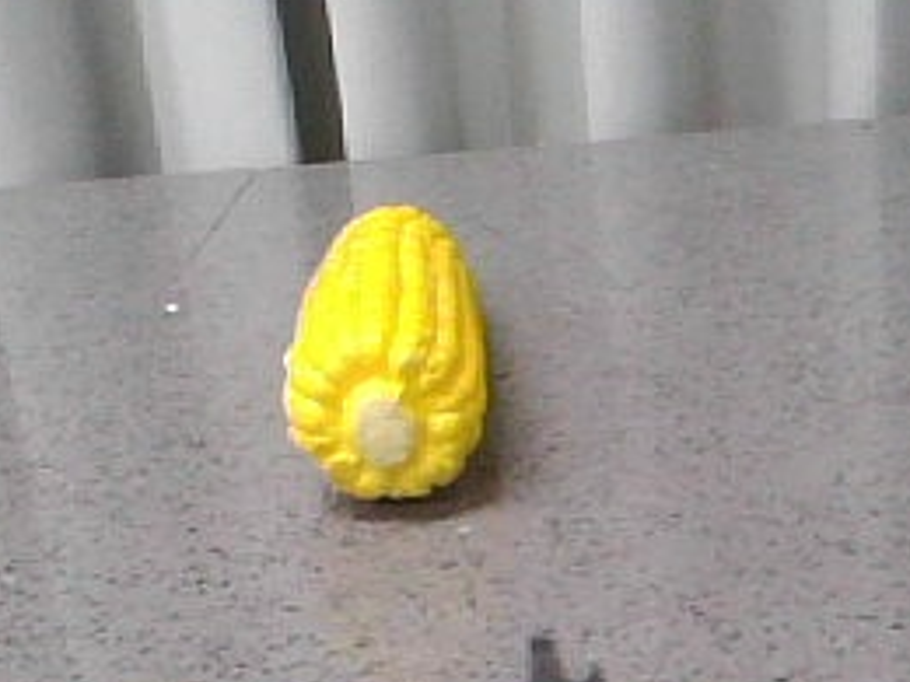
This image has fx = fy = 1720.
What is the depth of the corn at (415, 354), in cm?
42.4
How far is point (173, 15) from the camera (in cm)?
77.2
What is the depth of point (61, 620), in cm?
38.2
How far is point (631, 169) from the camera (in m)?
0.723
